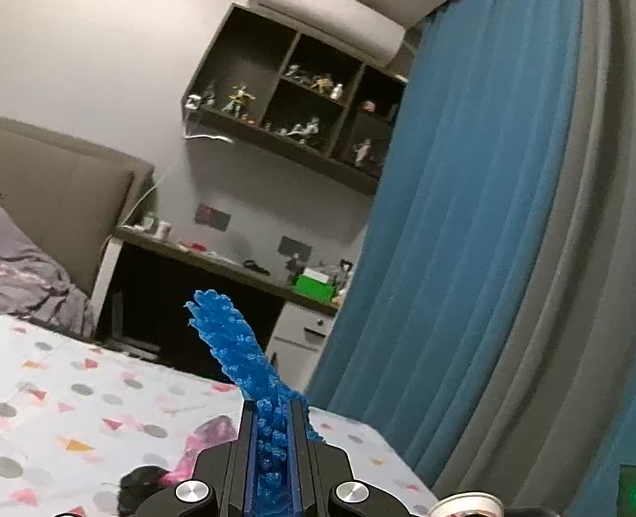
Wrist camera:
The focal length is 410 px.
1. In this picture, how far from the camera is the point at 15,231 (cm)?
I'd estimate 134.1 centimeters.
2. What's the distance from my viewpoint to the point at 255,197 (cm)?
Maybe 208.5 centimeters.
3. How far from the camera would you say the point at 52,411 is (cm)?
Somewhere near 38.1 centimeters.
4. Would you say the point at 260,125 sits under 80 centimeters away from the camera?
No.
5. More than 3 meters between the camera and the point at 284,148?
No.
